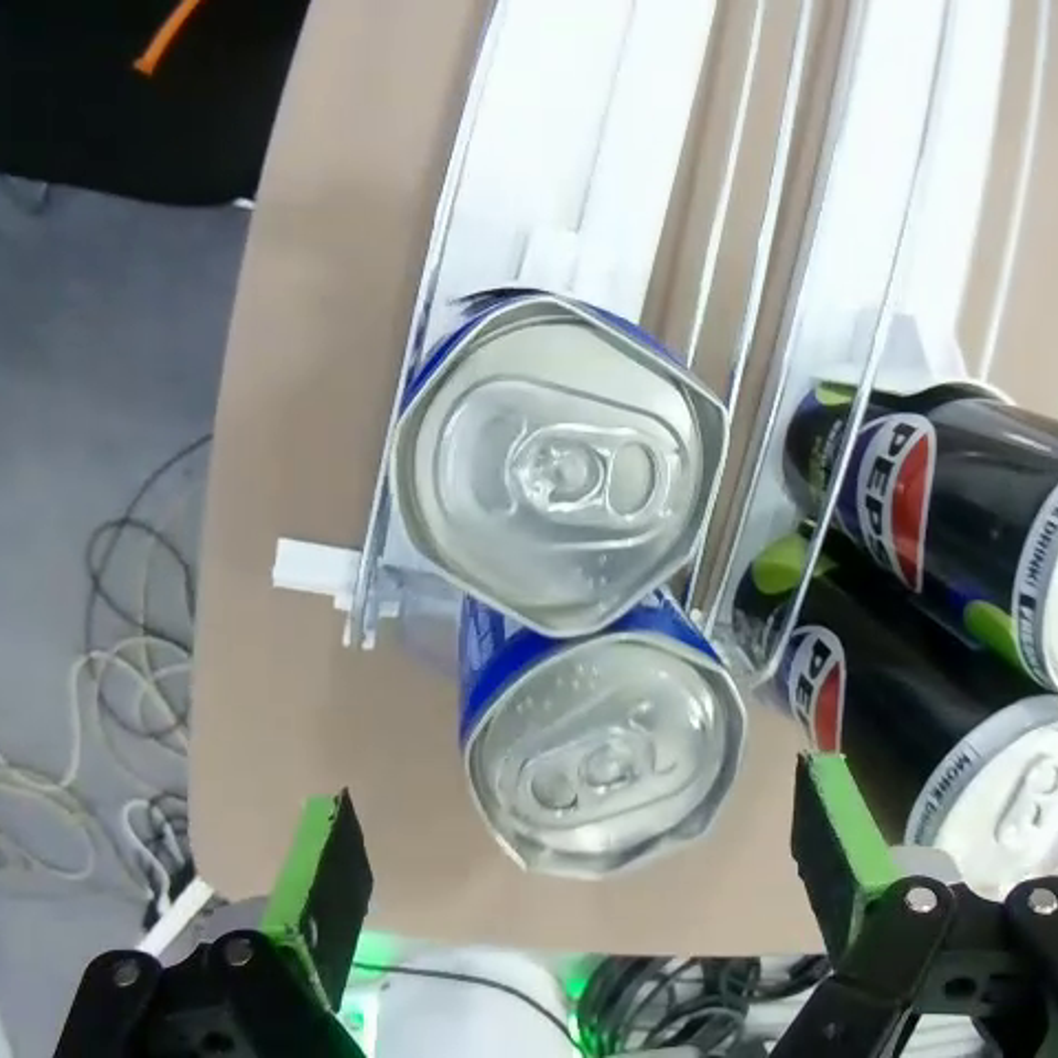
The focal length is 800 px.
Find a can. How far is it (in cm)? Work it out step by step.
Location: (556, 452)
Edge pixels: (410, 383), (697, 539)
Span in pixels = √((697 - 410)² + (539 - 383)²) = 327 px
Physical span ≈ 5.1 cm
Depth = focal length × physical span / span in pixels = 800 × 5.1 / 327 = 12.5 cm
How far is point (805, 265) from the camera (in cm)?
24.9
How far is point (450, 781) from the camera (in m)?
0.304
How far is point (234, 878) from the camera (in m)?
0.312
